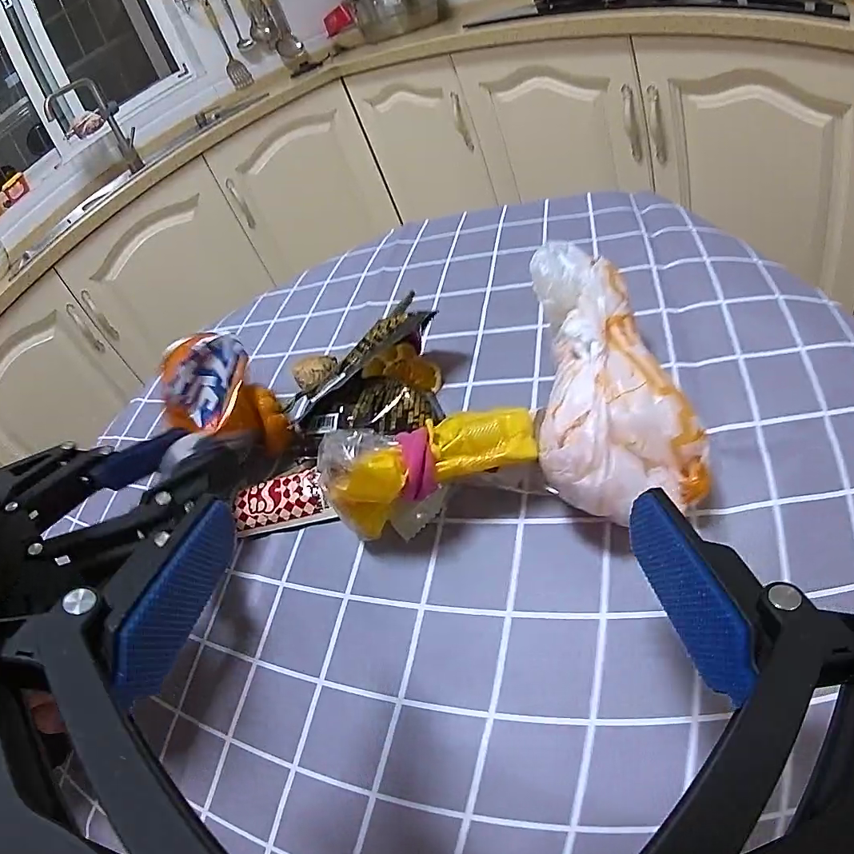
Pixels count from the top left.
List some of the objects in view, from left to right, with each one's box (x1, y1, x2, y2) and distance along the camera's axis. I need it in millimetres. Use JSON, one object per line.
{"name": "red checkered packet", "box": [234, 466, 338, 538], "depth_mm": 217}
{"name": "yellow plastic wrapper", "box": [318, 409, 538, 540], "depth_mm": 172}
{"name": "white plastic bag", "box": [531, 242, 709, 525], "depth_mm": 151}

